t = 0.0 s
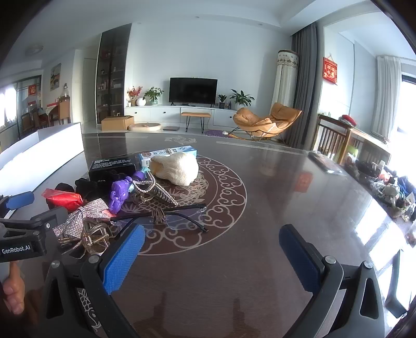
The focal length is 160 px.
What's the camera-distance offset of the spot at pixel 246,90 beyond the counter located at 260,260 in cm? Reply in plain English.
It's 248 cm farther away.
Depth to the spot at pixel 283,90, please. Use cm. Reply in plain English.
The camera is 231 cm from the spot at pixel 283,90.
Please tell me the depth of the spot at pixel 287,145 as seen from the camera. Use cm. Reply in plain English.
The camera is 263 cm from the spot at pixel 287,145.
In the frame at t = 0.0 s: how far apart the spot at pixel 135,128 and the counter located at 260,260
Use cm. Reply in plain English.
279 cm
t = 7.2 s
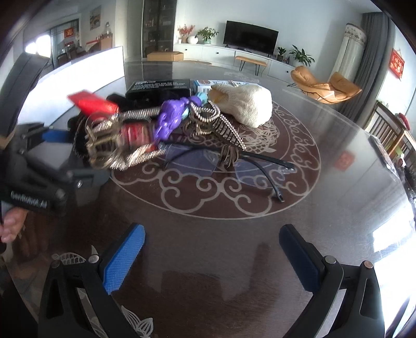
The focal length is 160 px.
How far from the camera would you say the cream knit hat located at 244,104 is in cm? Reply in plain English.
Somewhere near 20 cm.
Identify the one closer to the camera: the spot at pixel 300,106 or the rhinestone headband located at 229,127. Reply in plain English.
The rhinestone headband located at 229,127 is closer.
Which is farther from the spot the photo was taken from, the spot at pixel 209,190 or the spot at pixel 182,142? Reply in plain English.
Probably the spot at pixel 182,142.
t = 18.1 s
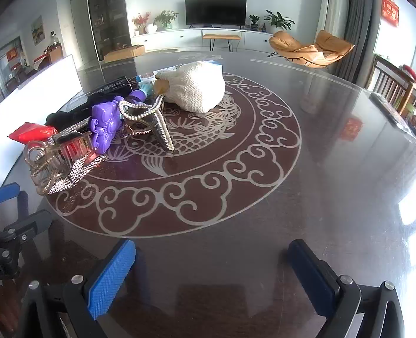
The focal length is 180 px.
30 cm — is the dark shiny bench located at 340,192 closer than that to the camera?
yep
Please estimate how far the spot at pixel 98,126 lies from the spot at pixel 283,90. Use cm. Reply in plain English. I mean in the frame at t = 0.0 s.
It's about 373 cm.
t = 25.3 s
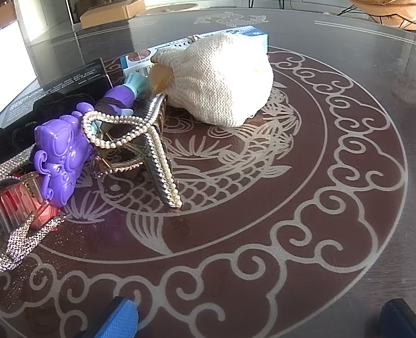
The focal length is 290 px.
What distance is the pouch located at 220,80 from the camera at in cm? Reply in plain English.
That's 18 cm.
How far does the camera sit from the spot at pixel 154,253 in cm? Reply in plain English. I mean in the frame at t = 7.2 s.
The depth is 11 cm.
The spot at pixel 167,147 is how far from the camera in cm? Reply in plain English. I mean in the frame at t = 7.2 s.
Roughly 18 cm from the viewpoint.
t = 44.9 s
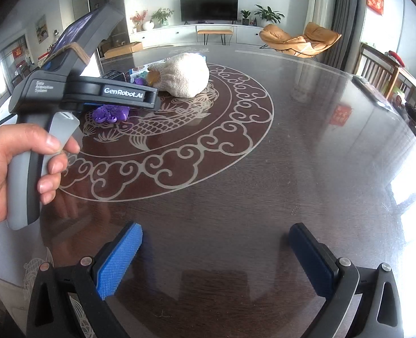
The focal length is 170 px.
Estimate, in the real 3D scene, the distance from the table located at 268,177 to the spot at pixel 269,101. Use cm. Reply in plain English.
14 cm or so.
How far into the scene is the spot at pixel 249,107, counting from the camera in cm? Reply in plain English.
I'd say 21 cm.
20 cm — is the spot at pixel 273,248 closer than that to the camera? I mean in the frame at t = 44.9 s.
yep
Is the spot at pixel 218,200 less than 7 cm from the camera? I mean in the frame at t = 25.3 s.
nope
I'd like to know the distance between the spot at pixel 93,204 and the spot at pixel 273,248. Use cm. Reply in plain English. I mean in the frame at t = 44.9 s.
Best guess: 16 cm.
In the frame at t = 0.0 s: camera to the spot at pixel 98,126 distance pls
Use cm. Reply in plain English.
270 cm, roughly.
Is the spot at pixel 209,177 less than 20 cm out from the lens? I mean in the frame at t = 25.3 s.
yep
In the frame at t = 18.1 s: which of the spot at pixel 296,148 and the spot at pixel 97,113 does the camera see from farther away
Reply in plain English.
The spot at pixel 296,148, it's more distant.
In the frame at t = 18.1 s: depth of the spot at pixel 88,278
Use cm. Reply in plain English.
I'd say 6 cm.
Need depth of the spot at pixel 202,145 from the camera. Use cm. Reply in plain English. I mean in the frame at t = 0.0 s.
Its depth is about 54 cm.
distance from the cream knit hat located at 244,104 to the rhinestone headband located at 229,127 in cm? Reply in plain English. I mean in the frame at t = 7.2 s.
That's roughly 6 cm.
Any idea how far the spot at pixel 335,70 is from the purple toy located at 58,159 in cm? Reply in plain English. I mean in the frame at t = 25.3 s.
Just about 26 cm.
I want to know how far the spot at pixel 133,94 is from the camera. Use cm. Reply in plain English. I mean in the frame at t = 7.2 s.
Looks like 20 cm.
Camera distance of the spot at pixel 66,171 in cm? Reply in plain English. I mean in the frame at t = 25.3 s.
Roughly 16 cm from the viewpoint.
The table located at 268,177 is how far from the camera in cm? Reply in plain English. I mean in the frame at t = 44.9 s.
I'd say 15 cm.
